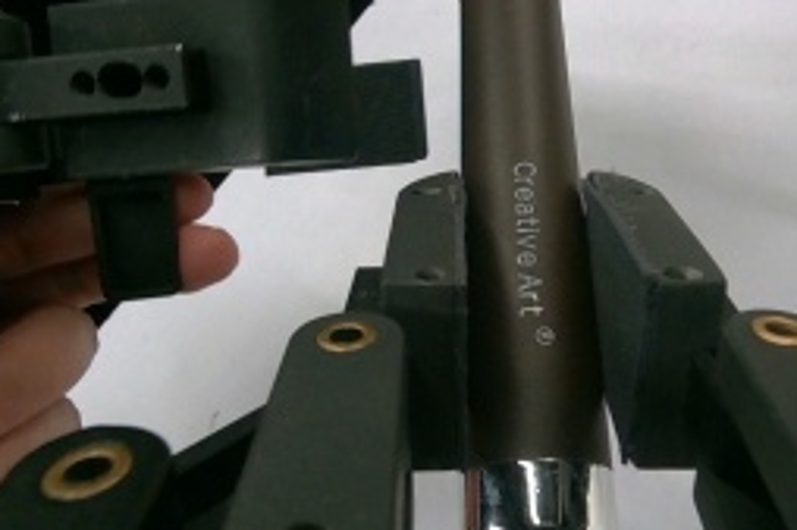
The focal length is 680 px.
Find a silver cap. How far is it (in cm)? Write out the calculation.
Position in the image: (538, 500)
Edge pixels: (465, 512), (613, 512)
Span in pixels = 613 - 465 = 148 px
Actual span ≈ 1.8 cm
Distance = focal length · actual span / span in pixels = 680 · 1.8 / 148 = 8.3 cm
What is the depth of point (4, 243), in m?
0.151
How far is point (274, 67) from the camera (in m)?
0.090
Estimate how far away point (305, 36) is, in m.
0.092
